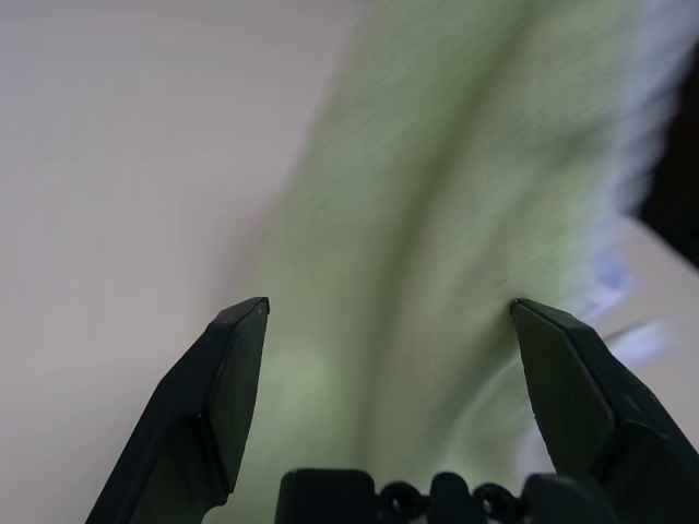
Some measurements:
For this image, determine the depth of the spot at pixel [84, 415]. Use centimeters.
It's 23.6 centimeters away.
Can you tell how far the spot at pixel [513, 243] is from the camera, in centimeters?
I'd estimate 12.5 centimeters.
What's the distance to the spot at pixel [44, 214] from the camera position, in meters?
Maybe 0.315 meters.
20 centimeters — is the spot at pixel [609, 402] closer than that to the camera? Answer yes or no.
Yes
